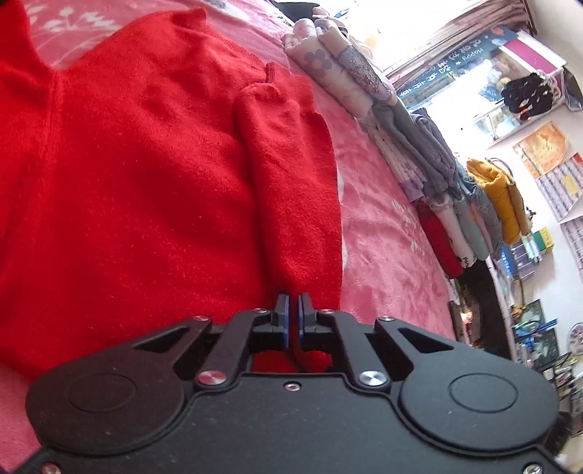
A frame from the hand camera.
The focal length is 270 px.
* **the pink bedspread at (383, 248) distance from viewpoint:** 33.5 centimeters
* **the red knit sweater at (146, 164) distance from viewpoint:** 12.5 centimeters
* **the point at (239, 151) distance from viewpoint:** 18.1 centimeters
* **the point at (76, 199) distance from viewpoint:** 9.1 centimeters
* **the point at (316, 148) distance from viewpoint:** 25.5 centimeters
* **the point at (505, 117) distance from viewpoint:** 136.2 centimeters
